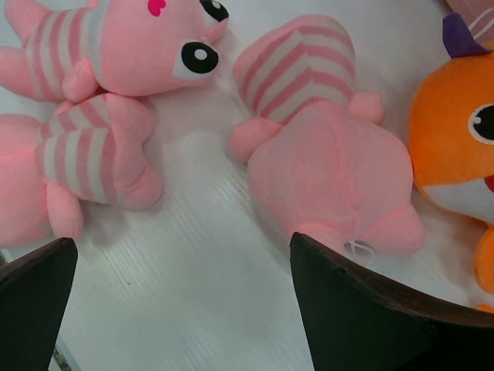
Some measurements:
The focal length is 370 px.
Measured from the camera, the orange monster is 9 inches away.
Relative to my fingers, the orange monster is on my right.
